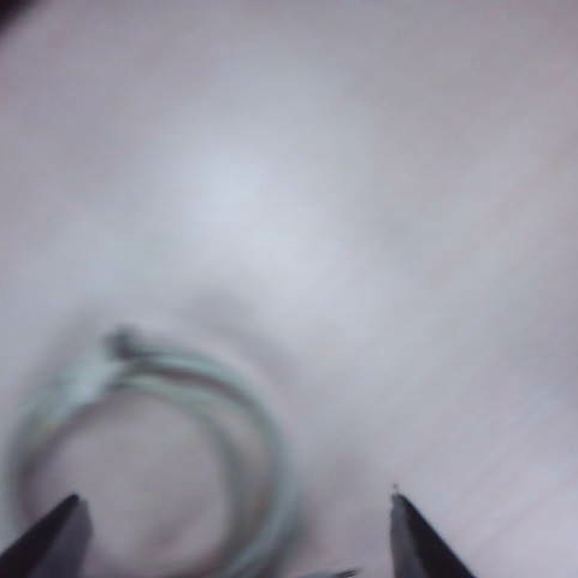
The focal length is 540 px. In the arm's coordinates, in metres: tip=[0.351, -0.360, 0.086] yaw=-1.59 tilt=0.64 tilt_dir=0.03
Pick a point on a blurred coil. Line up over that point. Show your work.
Blurred coil: at (153, 458)
Spot straight below the gripper: (258, 459)
Offset right in the image ~ -0.027 m
Offset up in the image ~ -0.001 m
Image right, in the arm's axes = (cos(yaw), sin(yaw)) = (cos(-1.59), sin(-1.59)) = (-0.019, -1.000)
Image up, in the arm's axes = (-sin(yaw), cos(yaw)) = (1.000, -0.019)
Move = offset right * image right + offset up * image up = -0.027 * (-0.019, -1.000) + (-0.001) * (1.000, -0.019) = (0.000, 0.027) m
Target = tip + move = (0.351, -0.360) + (0.000, 0.027) = (0.351, -0.333) m
Distance to move = sqrt(0.000**2 + 0.027**2) = 0.027 m
Already lined up (within 0.02 m)? 0.027 >= 0.02, so no
